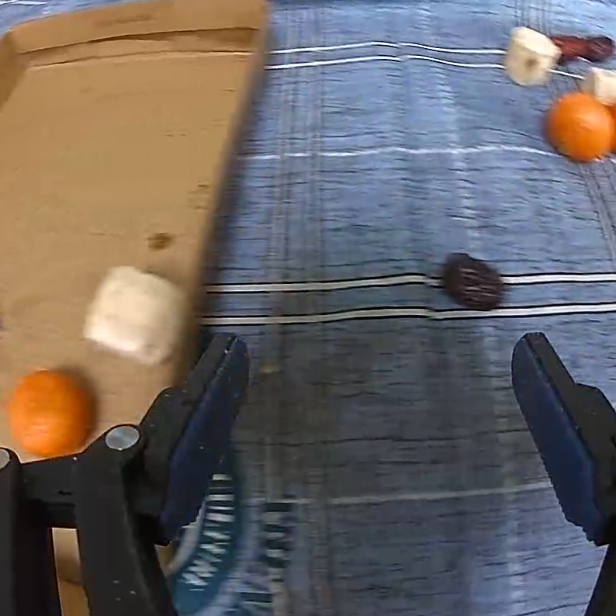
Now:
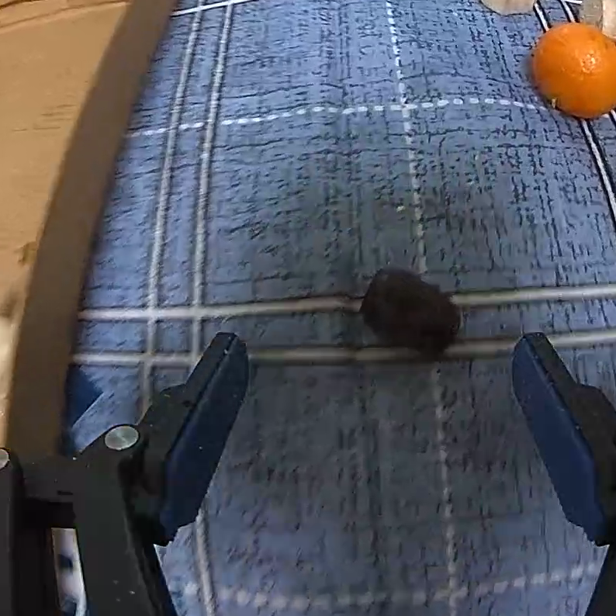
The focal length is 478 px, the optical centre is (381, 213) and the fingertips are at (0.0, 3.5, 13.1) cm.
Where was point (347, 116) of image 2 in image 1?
[416, 155]
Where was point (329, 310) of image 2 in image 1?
[414, 283]
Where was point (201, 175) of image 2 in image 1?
[310, 190]
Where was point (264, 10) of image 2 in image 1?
[344, 72]
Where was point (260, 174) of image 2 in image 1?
[356, 191]
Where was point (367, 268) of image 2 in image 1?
[437, 258]
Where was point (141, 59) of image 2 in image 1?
[253, 100]
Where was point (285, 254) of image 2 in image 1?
[381, 246]
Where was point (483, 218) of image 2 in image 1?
[516, 227]
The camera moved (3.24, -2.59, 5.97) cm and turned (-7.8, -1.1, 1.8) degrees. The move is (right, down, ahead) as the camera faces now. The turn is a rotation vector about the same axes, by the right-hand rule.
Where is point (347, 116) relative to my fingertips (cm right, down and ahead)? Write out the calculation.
Match in image 1: (416, 155)
Lens distortion: small
With the camera's turn undone = (416, 155) rotated by (7.8, 1.1, -1.8) degrees = (423, 86)
Parallax in x = 423 - 347 = 76 px
Pixels from centre = 423 - 381 = 42 px
Depth = (focal length * move right - pixels from centre * move ahead) / parallax = (478 * 3.24 - 42 * 5.97) / 76 = (1548.72 - 250.74) / 76 = 1297.98 / 76 = 17.1 cm
Right of the camera = (x - centre x) * depth / focal length = (347 - 381) * 17.1 / 478 = -1.2 cm
Down from the camera = (y - centre y) * depth / focal length = (116 - 213) * 17.1 / 478 = -3.5 cm
From the fingertips = (right, down, depth) - fingertips = (-1.2, -3.5, 17.1) - (0.0, 3.5, 13.1) = (-1.2, -7.0, 4.0) cm
If I closed now, would that point be between the fingertips? no
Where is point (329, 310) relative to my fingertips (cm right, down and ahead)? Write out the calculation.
Match in image 1: (414, 283)
Lens distortion: small
With the camera's turn undone = (414, 283) rotated by (7.8, 1.1, -1.8) degrees = (424, 216)
Parallax in x = 424 - 329 = 95 px
Pixels from centre = 424 - 381 = 43 px
Depth = (focal length * move right - pixels from centre * move ahead) / parallax = (478 * 3.24 - 43 * 5.97) / 95 = (1548.72 - 256.71) / 95 = 1292.01 / 95 = 13.6 cm
Right of the camera = (x - centre x) * depth / focal length = (329 - 381) * 13.6 / 478 = -1.5 cm
Down from the camera = (y - centre y) * depth / focal length = (310 - 213) * 13.6 / 478 = 2.8 cm
From the fingertips = (right, down, depth) - fingertips = (-1.5, 2.8, 13.6) - (0.0, 3.5, 13.1) = (-1.5, -0.7, 0.5) cm
If I closed now, would that point be between the fingertips? maybe
